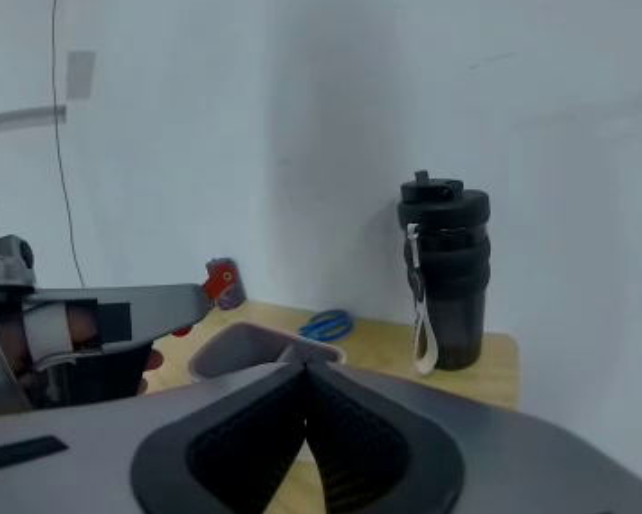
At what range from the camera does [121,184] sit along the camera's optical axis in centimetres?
72.7

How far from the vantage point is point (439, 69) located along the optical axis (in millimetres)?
230

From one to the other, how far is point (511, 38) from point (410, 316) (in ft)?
1.120

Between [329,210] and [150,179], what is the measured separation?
1.713ft

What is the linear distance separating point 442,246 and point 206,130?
43.9 cm

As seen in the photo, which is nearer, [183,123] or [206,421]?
[206,421]

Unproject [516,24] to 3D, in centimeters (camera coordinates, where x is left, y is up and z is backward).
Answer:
(-19.0, 21.4, -17.3)

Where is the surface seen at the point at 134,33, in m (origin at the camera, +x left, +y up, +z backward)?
(0.471, 0.554, -0.466)

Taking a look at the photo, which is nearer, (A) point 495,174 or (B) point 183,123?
(A) point 495,174

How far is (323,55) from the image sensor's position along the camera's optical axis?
0.932 ft

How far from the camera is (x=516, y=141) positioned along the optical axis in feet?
0.722

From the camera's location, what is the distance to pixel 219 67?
37.3 centimetres

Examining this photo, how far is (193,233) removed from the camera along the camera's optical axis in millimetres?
565

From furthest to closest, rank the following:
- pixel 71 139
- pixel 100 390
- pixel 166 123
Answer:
pixel 71 139
pixel 166 123
pixel 100 390

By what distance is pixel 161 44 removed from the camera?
0.427 metres

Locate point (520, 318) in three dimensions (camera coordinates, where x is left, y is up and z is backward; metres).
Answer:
(-0.230, -0.075, -0.279)

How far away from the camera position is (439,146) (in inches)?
10.35

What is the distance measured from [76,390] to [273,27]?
0.441 meters

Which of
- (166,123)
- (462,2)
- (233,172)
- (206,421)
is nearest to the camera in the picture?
(206,421)

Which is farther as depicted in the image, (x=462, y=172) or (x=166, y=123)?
(x=166, y=123)

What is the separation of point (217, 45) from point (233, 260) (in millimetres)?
395

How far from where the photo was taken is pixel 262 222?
0.445m

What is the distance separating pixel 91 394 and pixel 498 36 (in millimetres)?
417
